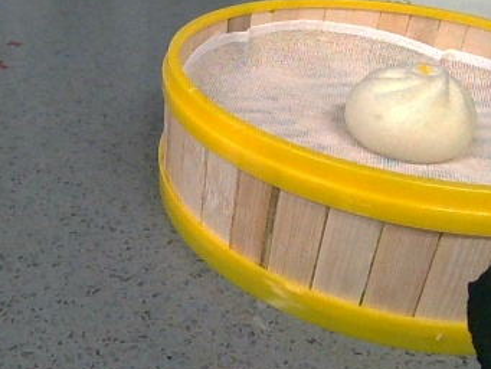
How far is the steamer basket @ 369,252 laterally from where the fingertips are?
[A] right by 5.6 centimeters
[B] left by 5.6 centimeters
A
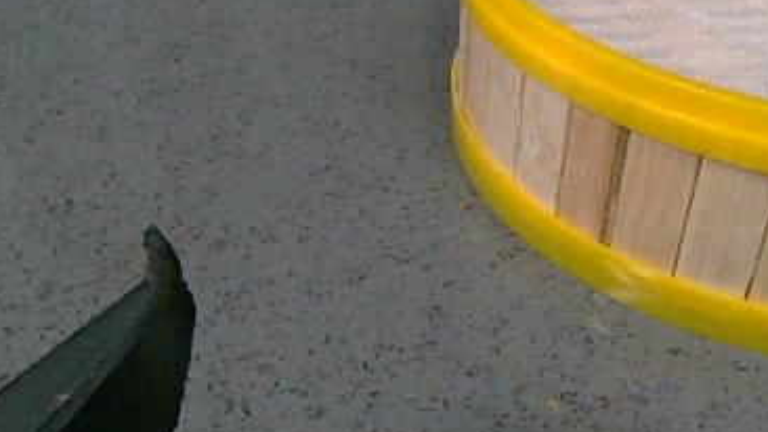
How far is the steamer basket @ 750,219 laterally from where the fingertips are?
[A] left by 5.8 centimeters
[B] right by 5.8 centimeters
B
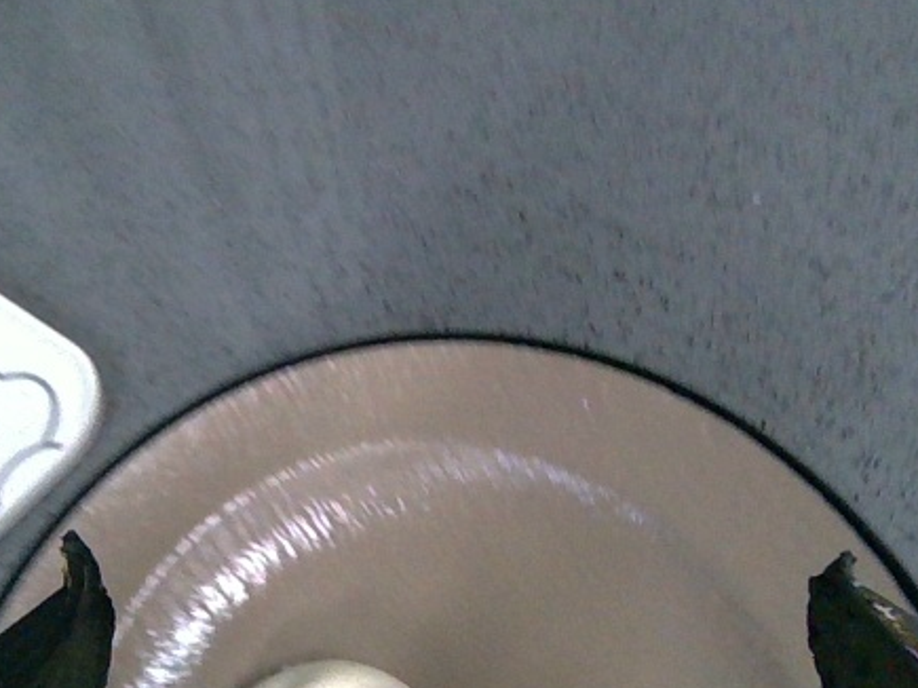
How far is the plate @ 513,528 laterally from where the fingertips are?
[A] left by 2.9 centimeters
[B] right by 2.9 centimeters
B
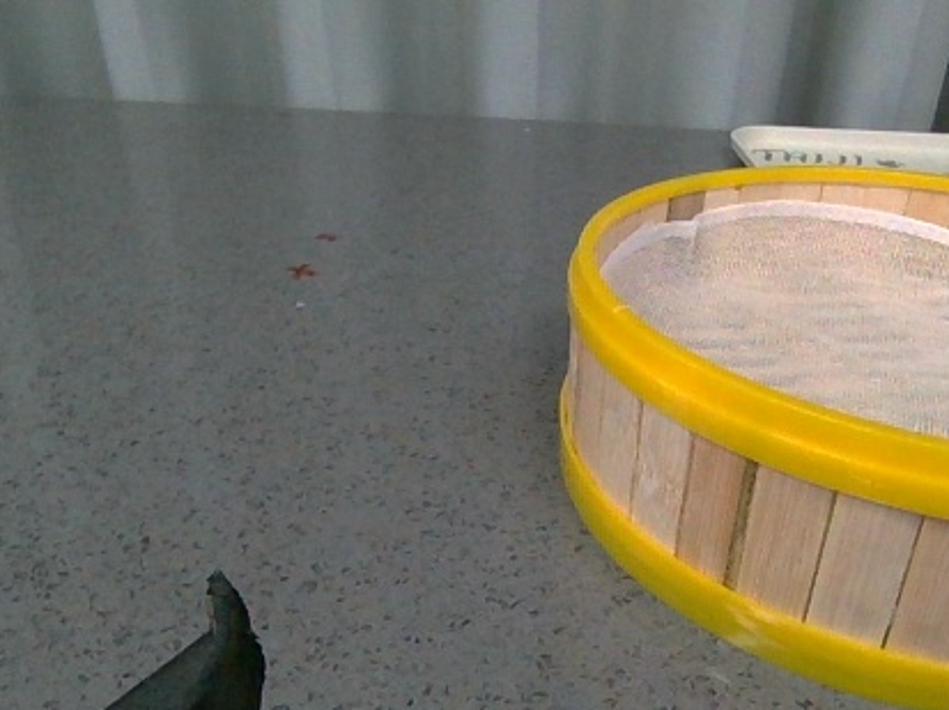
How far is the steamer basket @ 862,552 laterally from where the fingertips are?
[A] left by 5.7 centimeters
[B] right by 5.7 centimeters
B
